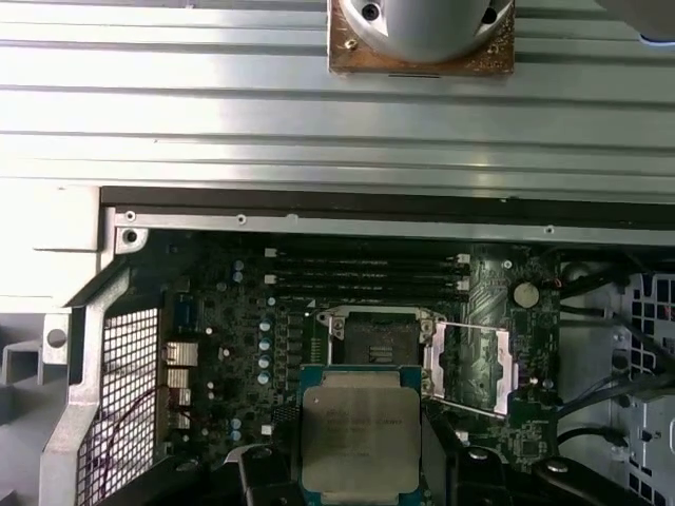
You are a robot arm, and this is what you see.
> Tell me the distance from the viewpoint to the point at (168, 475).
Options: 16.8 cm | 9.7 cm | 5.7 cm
9.7 cm
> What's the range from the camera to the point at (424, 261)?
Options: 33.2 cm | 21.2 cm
33.2 cm
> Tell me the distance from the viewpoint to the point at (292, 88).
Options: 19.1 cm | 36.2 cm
36.2 cm
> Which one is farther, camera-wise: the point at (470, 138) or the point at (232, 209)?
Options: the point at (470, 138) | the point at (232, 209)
the point at (470, 138)
